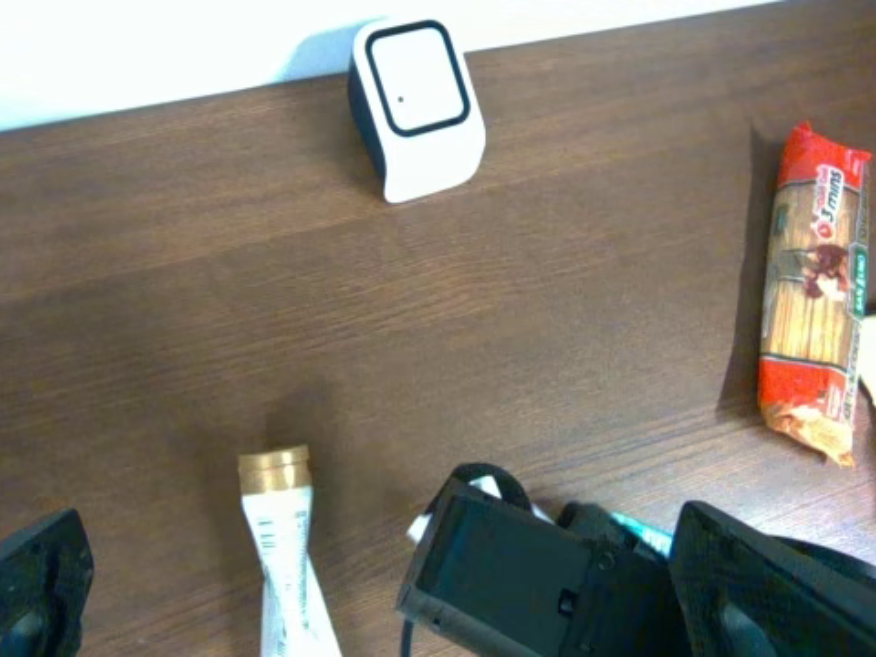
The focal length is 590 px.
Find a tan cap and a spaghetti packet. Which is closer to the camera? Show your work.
Tan cap: at (271, 471), depth ≈ 38.7 cm
Spaghetti packet: at (818, 258), depth ≈ 52.6 cm
Comparison: 38.7 < 52.6
Answer: tan cap
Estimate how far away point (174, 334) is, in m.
0.458
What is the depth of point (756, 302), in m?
0.550
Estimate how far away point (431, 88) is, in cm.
46.9
